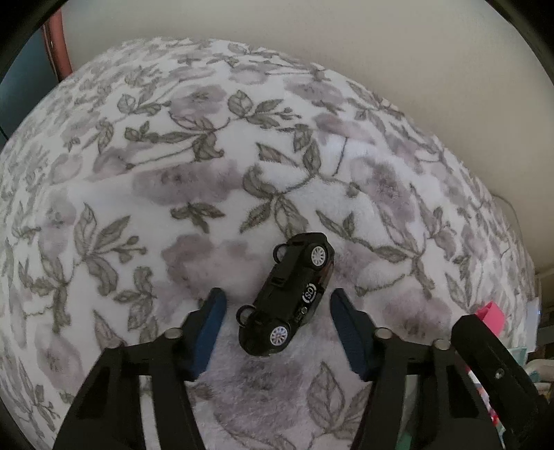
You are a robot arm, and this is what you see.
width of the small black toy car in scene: 31 millimetres
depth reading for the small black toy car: 102 millimetres
